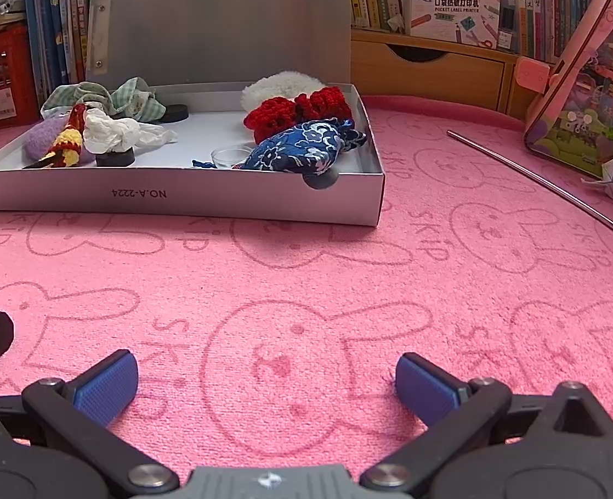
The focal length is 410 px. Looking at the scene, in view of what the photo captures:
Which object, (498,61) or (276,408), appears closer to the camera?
(276,408)

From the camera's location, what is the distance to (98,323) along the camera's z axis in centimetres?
16.9

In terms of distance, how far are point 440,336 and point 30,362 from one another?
7.34 inches

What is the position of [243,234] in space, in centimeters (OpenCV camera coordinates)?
(-3.6, -0.9, 23.3)

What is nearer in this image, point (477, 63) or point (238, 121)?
point (238, 121)

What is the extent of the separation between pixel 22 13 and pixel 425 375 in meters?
0.585

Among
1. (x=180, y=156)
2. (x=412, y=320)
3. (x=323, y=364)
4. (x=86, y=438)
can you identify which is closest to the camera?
(x=86, y=438)

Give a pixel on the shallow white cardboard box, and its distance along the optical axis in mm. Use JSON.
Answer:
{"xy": [143, 195], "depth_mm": 236}

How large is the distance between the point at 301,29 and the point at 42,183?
31.6 cm

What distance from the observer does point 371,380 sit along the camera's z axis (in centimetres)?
15.6

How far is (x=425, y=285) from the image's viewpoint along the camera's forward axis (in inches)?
8.11

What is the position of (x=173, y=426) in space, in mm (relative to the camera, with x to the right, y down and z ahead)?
(-47, 64, 133)

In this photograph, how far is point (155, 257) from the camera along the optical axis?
0.694 ft

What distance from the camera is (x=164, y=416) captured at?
135 mm

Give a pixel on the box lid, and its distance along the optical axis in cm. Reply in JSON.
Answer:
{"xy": [220, 14], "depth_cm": 40.3}

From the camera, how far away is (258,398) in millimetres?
147

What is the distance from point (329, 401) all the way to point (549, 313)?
0.433ft

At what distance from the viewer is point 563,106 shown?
0.344 m

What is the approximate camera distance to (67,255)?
20.9cm
